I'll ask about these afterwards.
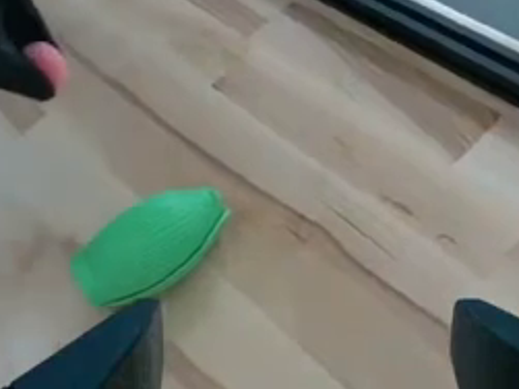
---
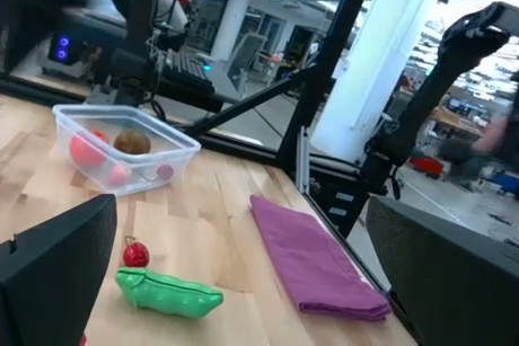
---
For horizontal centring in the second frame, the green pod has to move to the right.
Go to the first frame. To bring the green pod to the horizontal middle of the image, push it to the right.
